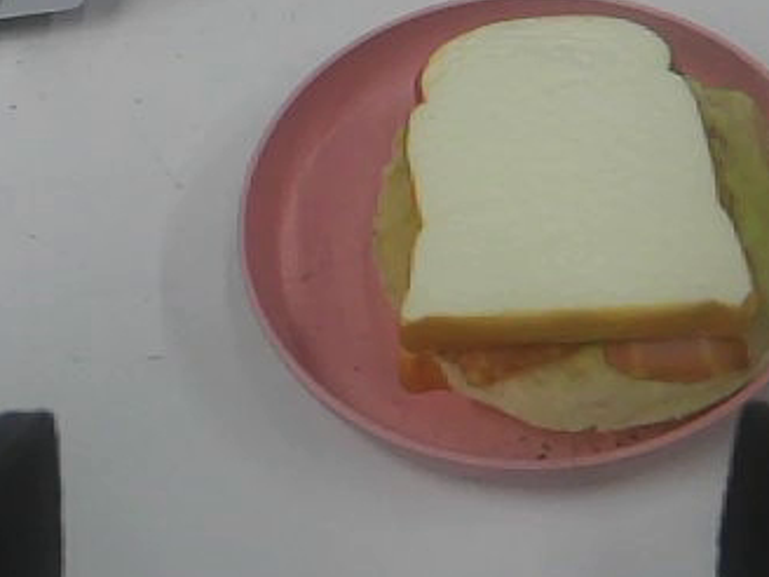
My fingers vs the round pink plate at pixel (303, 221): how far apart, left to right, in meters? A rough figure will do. Left: 0.03 m.
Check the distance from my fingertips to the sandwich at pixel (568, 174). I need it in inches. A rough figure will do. Around 11 in.
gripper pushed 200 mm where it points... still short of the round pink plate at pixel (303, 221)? Yes.
